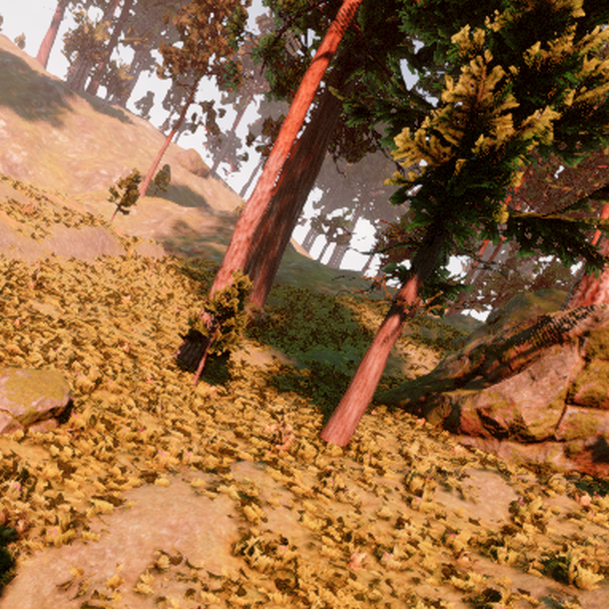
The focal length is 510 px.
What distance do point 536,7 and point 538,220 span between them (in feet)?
14.7

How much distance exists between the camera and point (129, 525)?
7041 mm

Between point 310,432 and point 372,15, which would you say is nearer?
point 310,432

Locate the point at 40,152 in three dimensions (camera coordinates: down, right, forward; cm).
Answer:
(-1549, -2759, 5261)

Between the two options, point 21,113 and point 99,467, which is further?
point 21,113

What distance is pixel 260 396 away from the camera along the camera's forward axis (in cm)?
1594

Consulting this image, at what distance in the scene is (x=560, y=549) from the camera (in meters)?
9.08

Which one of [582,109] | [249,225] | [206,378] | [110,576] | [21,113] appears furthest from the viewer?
[21,113]

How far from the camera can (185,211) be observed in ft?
171

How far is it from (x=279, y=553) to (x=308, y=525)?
3.52ft

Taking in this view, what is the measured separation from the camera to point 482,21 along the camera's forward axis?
14143 millimetres

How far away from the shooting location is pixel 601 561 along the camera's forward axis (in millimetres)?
8895

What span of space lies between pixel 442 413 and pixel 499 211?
23.4 feet

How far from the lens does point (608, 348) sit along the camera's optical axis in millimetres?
14393

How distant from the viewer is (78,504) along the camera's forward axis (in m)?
7.47

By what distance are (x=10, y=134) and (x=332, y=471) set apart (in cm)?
5461

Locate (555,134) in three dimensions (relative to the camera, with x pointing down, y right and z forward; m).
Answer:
(-3.64, 5.48, 12.61)

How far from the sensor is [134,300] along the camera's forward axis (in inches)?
786

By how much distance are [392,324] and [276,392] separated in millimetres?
5424

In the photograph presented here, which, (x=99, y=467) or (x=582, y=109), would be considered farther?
(x=582, y=109)

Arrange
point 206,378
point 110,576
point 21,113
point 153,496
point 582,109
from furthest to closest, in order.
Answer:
point 21,113 → point 206,378 → point 582,109 → point 153,496 → point 110,576

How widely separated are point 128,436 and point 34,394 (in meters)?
2.08

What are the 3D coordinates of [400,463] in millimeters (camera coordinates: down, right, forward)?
(3948, 2305, 12403)
